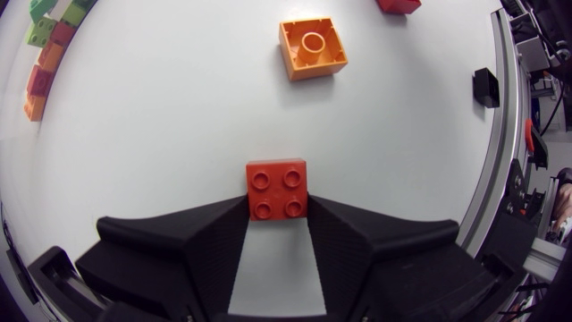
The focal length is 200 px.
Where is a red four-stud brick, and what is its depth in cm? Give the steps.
Position in the image: (278, 189)
Edge pixels: (246, 191), (307, 188)
Size in the image = √((307 - 246)² + (191 - 188)²) = 61 px
Physical size ≈ 3.2 cm
Distance = focal length · physical size / size in the image = 200 · 3.2 / 61 = 10.5 cm
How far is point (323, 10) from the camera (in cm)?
12.1
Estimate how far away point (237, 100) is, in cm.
12.1
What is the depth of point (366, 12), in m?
0.122
